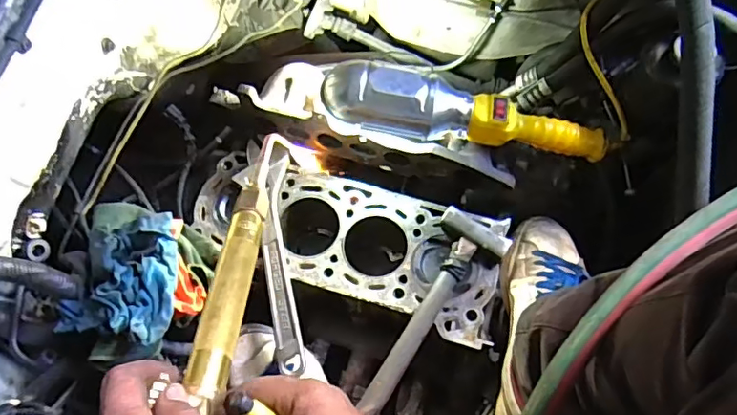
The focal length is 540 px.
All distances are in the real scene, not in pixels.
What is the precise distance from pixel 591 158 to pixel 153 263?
0.48 meters

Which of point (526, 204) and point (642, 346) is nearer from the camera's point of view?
point (642, 346)

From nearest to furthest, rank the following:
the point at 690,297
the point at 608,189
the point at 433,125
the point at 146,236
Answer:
the point at 690,297 < the point at 146,236 < the point at 433,125 < the point at 608,189

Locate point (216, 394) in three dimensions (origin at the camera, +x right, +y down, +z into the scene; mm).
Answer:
(-94, 115, 334)

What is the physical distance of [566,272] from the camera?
2.015ft

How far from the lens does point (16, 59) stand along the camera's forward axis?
20.47 inches

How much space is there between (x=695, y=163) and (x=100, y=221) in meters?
0.59

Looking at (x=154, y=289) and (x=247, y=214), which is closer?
(x=247, y=214)

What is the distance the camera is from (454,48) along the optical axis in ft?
2.70

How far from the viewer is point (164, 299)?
54.8 cm

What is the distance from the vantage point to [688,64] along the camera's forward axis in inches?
16.59

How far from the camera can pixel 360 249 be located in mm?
733

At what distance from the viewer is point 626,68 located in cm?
60.8

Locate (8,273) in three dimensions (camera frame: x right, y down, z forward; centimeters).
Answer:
(-32.2, 5.8, 48.6)

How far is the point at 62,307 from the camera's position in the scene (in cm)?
52.8

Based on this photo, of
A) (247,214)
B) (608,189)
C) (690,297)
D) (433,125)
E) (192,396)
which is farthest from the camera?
(608,189)

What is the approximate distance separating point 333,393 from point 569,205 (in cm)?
45.2

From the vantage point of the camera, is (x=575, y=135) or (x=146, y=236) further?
(x=575, y=135)

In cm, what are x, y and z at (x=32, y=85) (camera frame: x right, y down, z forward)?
(-33.5, -12.2, 54.3)

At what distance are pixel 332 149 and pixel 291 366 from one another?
10.18 inches

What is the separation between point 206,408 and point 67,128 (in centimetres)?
43.6

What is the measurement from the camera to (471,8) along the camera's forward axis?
2.452 feet

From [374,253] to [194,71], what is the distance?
1.331 ft
